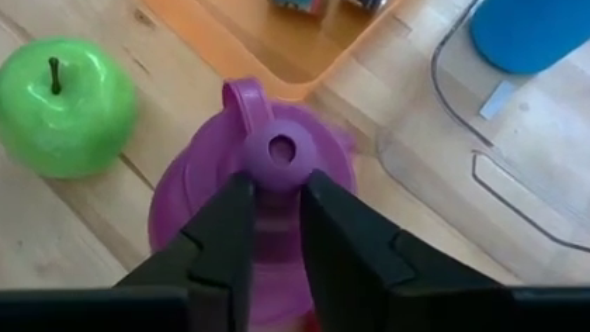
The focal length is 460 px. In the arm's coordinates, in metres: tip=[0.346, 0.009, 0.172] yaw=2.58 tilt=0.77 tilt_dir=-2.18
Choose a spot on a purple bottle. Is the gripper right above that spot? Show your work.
Purple bottle: pixel (277, 238)
Spot straight below the gripper: (286, 196)
Gap right in the picture ~ -0.001 m
Gap up in the picture ~ -0.009 m
Picture right, in the arm's axes = (cos(yaw), sin(yaw)) = (cos(2.58), sin(2.58)) = (-0.846, 0.533)
Picture up, in the arm's axes = (-sin(yaw), cos(yaw)) = (-0.533, -0.846)
Move = gap right * picture right + gap up * picture up = -0.001 * (-0.846, 0.533) + (-0.009) * (-0.533, -0.846) = (0.006, 0.007) m
Target = tip + move = (0.346, 0.009) + (0.006, 0.007) = (0.352, 0.016) m
Distance to move = sqrt(0.006**2 + 0.007**2) = 0.009 m
Lined up (within 0.02 m)? 0.009 < 0.02, so yes
